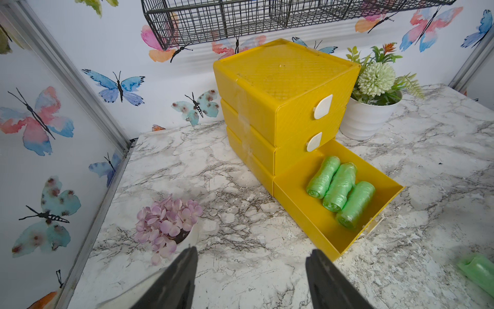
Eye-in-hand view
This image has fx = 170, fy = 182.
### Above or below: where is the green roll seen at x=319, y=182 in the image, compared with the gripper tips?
above

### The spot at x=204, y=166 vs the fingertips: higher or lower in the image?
higher

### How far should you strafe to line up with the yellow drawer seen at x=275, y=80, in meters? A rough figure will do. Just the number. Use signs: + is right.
0.04

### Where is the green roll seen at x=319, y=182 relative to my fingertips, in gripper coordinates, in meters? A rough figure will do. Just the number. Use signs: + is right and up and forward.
(0.15, -0.12, 0.24)

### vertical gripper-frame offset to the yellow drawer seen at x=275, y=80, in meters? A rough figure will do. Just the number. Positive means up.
0.06

